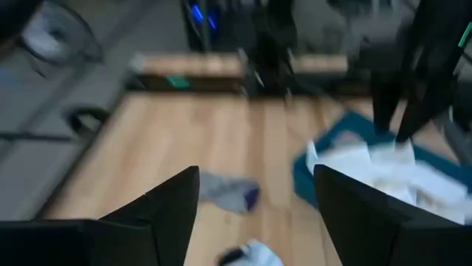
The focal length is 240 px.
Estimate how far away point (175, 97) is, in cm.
61.2
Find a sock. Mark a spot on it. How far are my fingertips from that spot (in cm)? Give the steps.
Where the fingertips would meet: at (259, 177), depth ≈ 11.0 cm
Sock: at (231, 191), depth ≈ 40.8 cm
Ahead = object depth - fingertip depth = 40.8 - 11.0 = 29.8 cm
Right of the fingertips ≈ -2.0 cm
Down from the fingertips ≈ 7.7 cm
Straight-line distance = sqrt(ahead^2 + right^2 + down^2) = sqrt(29.8^2 + (-2.0)^2 + 7.7^2) = 30.8 cm
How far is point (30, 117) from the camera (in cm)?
184.9
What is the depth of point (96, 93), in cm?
204.5
